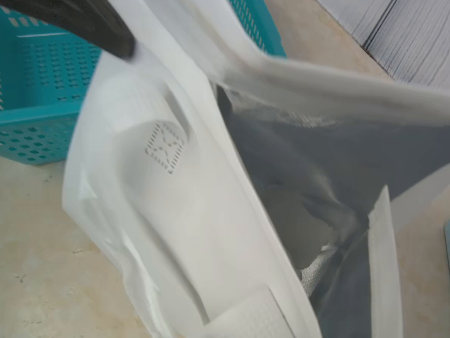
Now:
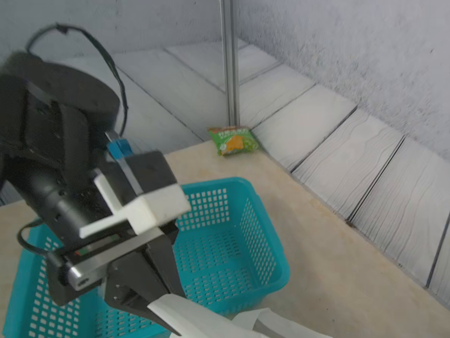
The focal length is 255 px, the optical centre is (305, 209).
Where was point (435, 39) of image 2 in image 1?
out of view
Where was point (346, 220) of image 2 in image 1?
[361, 47]
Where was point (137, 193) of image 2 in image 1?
moved
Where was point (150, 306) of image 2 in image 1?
moved
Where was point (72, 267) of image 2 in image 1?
moved
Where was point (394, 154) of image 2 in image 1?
out of view
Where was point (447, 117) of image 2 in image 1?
out of view
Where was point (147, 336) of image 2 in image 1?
hidden
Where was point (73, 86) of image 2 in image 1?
moved
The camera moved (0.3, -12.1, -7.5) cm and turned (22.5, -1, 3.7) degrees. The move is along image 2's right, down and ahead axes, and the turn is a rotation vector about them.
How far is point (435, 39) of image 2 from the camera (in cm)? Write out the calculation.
In image 1: out of view, so can't triangulate
Estimated depth ≈ 42.1 cm
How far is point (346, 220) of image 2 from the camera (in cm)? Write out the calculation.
In image 1: (361, 47)
Lens distortion: small, but non-square pixels can throw off triangulation
Estimated depth ≈ 64.8 cm
